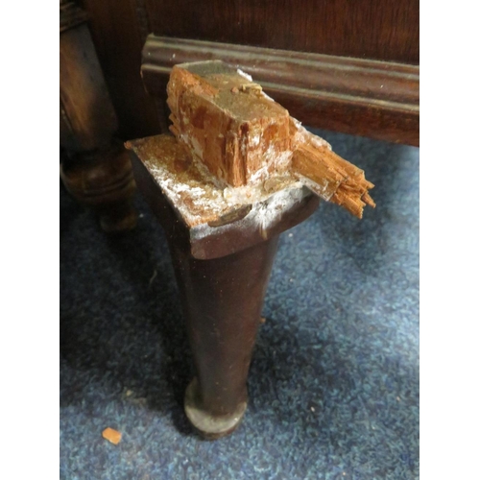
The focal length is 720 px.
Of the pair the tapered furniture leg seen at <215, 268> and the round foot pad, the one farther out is the round foot pad.
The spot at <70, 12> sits 52 cm from the camera.
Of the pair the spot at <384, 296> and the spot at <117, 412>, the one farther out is the spot at <384, 296>.
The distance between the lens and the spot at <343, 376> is 63 cm.
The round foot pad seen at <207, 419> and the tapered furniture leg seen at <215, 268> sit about 20 cm from each other.
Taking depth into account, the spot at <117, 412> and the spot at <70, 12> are 32 cm apart.
